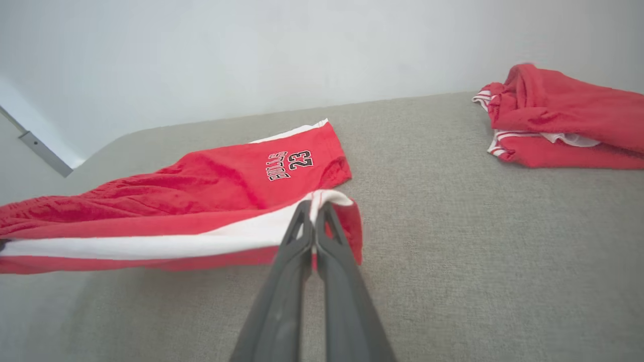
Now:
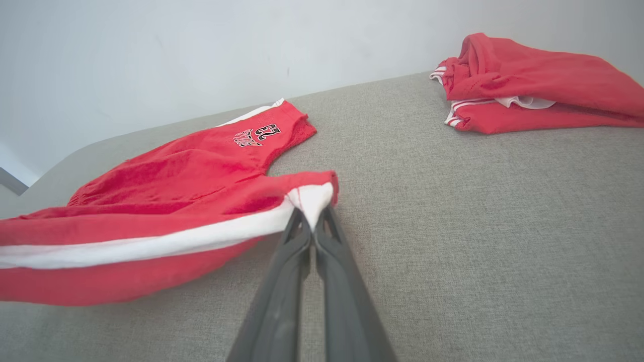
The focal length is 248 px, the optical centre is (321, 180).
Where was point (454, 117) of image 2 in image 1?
[497, 147]
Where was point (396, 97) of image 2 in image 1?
[437, 118]
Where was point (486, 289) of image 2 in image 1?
[520, 321]
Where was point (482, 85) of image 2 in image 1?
[529, 120]
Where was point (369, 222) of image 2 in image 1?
[410, 244]
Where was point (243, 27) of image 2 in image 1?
[289, 34]
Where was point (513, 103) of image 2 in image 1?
[558, 140]
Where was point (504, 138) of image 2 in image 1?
[547, 173]
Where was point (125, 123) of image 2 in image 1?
[166, 115]
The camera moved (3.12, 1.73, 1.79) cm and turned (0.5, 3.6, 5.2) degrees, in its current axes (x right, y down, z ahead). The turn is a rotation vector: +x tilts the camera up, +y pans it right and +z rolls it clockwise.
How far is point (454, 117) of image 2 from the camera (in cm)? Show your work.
Same point in image 1: (497, 147)
Lens distortion: small
Corrected for the turn = (497, 147) rotated by (-0.5, -3.6, -5.2) degrees = (471, 136)
Disparity in y = 136 - 117 = 19 px
Pixels from centre = 136 - 180 = -44 px
Depth = (focal length * move down - pixels from centre * move ahead) / disparity = (248 * 1.73 - (-44) * 1.79) / 19 = (429.04 - (-78.76)) / 19 = 507.8 / 19 = 26.7 cm
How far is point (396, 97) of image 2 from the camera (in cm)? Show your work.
Same point in image 1: (437, 118)
Lens distortion: small
Corrected for the turn = (437, 118) rotated by (-0.5, -3.6, -5.2) degrees = (413, 113)
Disparity in x = 413 - 396 = 17 px
Pixels from centre = 413 - 321 = 92 px
Depth = (focal length * move right - pixels from centre * move ahead) / disparity = (248 * 3.12 - 92 * 1.79) / 17 = (773.76 - 164.68) / 17 = 609.08 / 17 = 35.8 cm
